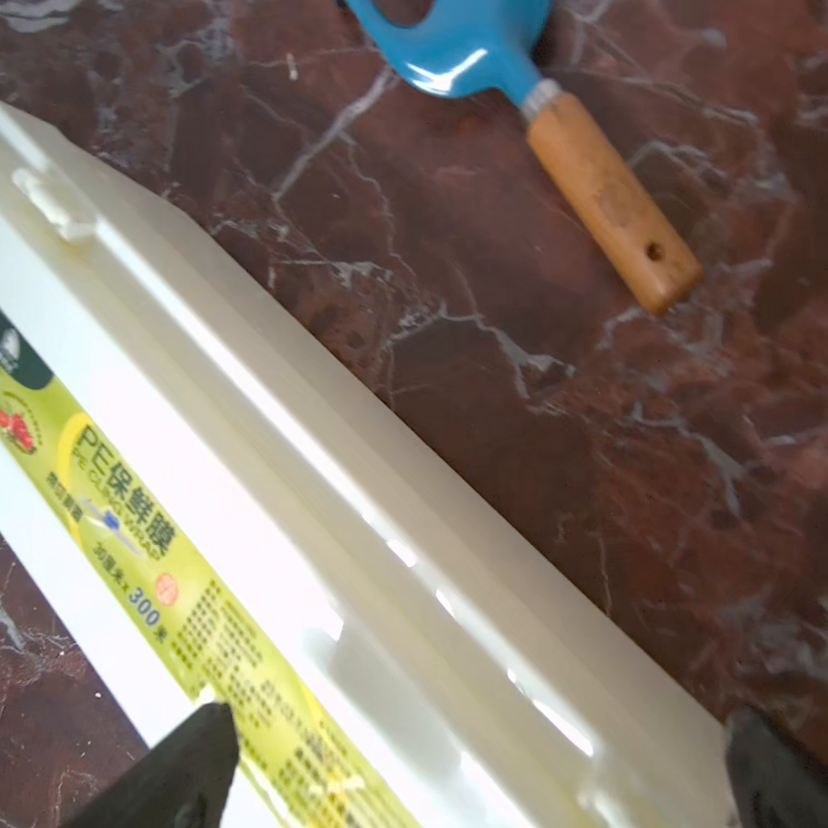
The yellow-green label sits 4.4 in from the camera.
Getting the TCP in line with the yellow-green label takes 1.3 in left and 1.2 in down.
